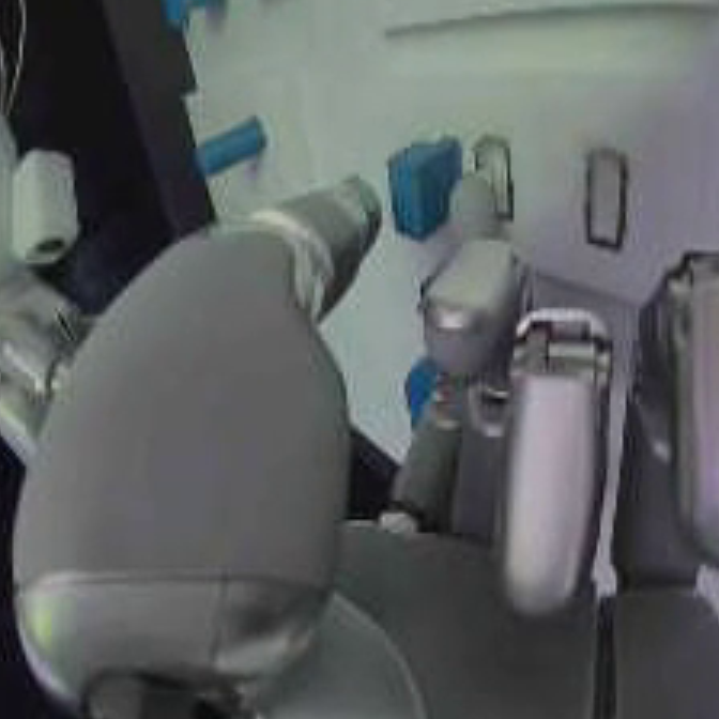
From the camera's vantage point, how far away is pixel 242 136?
0.22m

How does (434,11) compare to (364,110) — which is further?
(364,110)

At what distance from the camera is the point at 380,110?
154 millimetres

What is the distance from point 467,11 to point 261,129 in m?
0.14

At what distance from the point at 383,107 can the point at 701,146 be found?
10.9 cm

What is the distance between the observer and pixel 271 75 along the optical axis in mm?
198

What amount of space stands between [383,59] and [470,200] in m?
0.06

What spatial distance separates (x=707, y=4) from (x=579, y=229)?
6.2 cm

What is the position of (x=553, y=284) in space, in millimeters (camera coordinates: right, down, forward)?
(63, -18, 133)

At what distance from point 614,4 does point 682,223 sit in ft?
0.15

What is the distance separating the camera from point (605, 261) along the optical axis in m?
0.11

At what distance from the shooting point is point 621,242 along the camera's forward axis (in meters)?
0.11

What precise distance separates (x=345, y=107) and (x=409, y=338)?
0.319 feet

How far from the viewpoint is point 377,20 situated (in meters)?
0.13

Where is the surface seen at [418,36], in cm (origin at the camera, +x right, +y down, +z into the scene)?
(1.9, -8.3, 12.5)

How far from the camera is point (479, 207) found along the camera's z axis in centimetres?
12.1

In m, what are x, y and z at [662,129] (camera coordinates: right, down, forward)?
(0.074, -0.042, 0.085)

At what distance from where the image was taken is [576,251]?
12.0 cm

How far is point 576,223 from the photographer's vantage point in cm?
11.5
